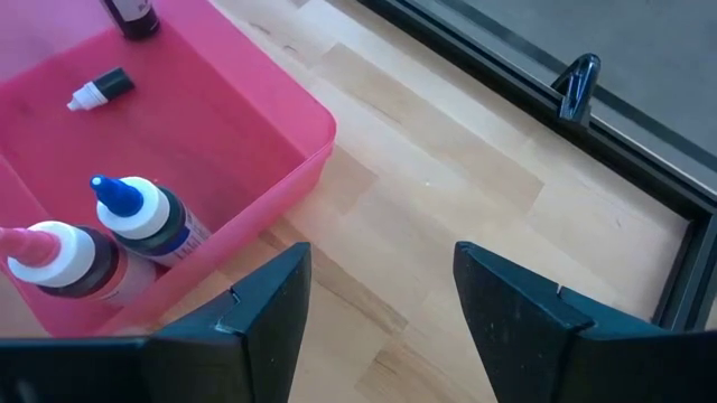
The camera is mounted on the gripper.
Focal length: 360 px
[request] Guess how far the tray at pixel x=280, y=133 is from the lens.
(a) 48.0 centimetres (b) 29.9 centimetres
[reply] b
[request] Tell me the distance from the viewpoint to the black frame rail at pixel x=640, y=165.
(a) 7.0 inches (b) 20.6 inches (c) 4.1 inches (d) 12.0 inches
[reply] d
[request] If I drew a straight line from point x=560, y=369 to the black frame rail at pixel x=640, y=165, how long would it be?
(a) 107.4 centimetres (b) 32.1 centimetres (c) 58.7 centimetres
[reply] b
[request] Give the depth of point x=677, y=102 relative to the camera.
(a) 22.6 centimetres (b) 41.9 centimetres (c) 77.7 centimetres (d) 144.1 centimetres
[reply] d
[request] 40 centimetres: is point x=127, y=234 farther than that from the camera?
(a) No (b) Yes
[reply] a
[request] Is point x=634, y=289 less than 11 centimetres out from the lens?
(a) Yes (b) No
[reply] b
